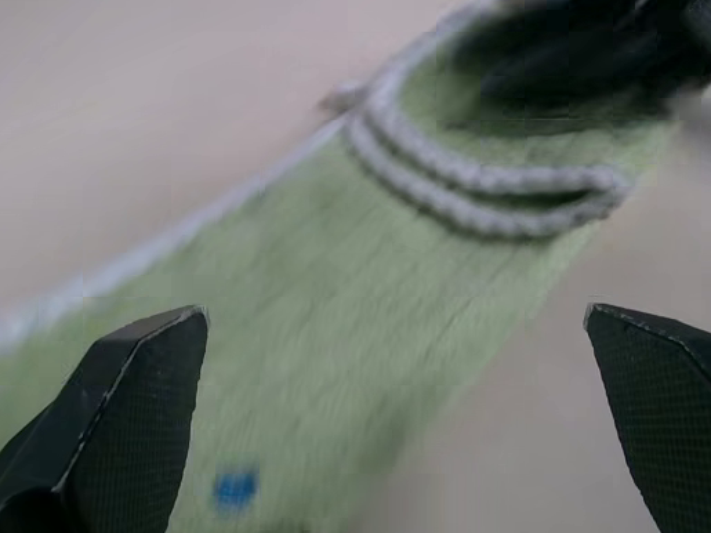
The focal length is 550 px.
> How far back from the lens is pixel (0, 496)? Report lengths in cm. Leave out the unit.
5.3
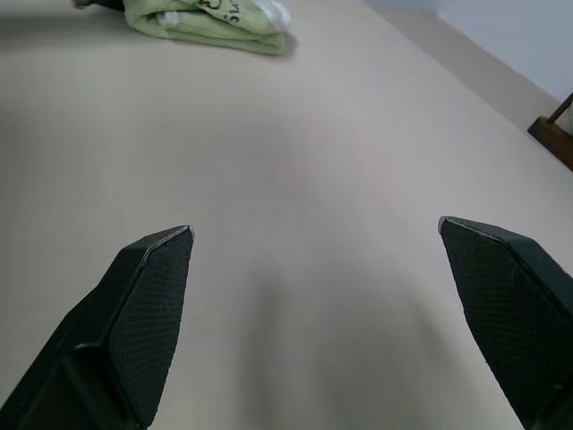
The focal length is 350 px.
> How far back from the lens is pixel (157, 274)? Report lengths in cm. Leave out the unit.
7.6
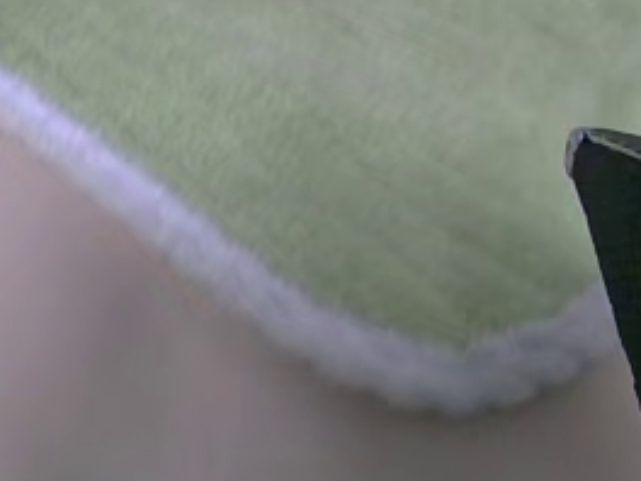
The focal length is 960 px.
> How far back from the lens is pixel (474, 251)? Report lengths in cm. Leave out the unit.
16.9
